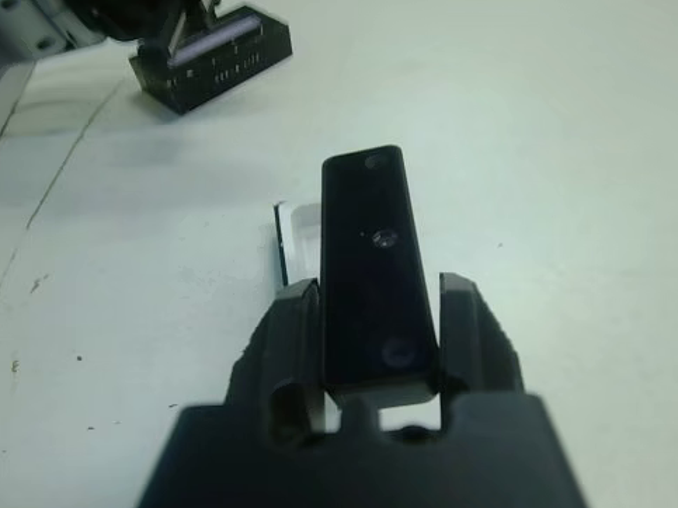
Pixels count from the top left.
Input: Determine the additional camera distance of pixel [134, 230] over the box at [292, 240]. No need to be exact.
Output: About 0.04 meters
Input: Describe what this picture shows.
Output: A dark gripper holds a glossy black object above a white, marked surface, with a white item partly hidden behind it and another black device at the top left.
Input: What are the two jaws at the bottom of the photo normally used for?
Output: Gripping and holding things
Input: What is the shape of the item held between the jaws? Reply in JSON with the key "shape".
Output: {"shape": "long rectangular block"}
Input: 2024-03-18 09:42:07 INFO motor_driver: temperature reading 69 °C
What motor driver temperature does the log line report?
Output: 69 °C
